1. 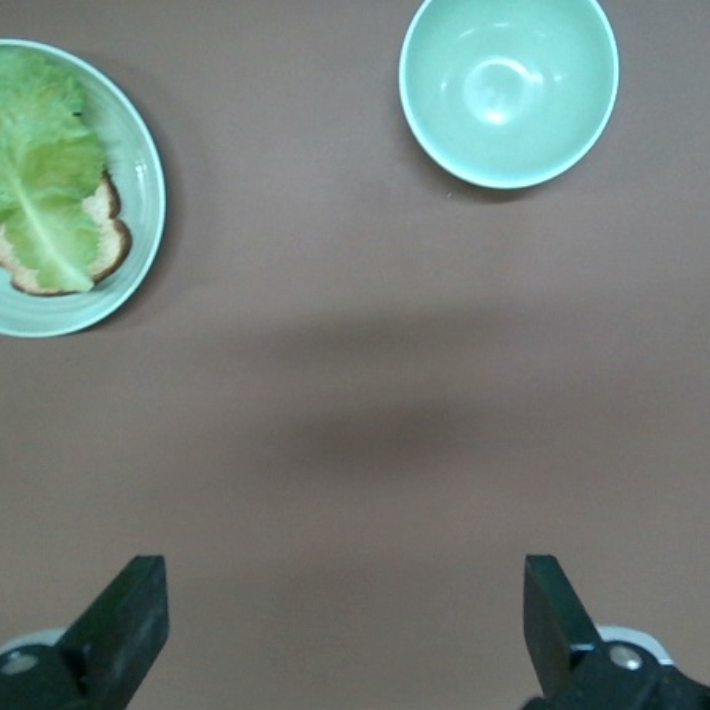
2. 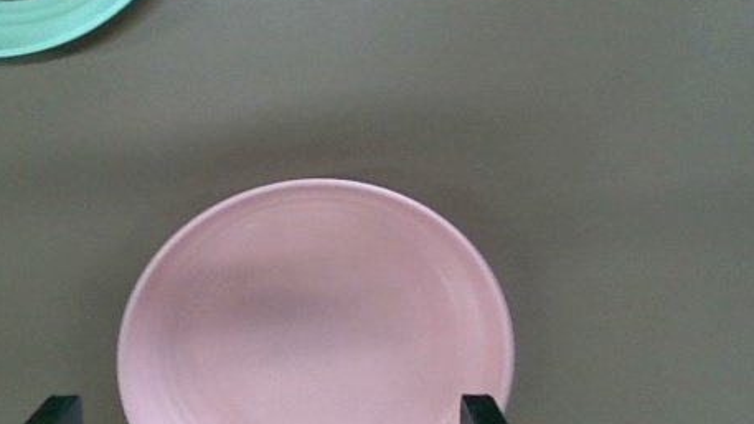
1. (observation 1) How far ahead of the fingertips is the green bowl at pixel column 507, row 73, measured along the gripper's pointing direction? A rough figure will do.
0.27 m
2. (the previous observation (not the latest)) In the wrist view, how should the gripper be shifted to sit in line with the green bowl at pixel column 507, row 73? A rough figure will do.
Right 0.09 m; up 0.22 m
